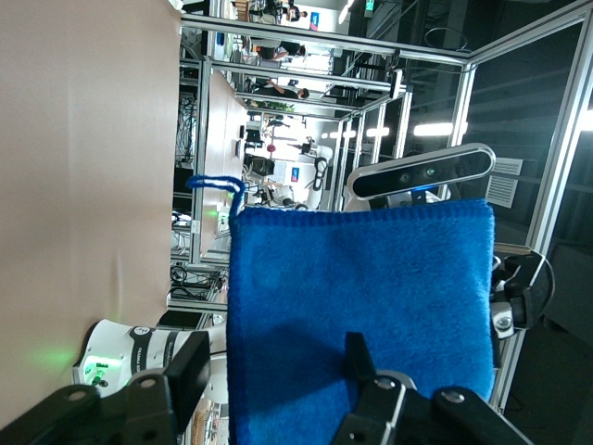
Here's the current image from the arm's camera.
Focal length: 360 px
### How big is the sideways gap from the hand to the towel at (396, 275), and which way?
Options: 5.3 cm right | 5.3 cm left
5.3 cm right

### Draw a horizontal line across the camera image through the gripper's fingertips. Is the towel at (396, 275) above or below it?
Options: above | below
above

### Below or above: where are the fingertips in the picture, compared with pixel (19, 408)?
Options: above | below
above

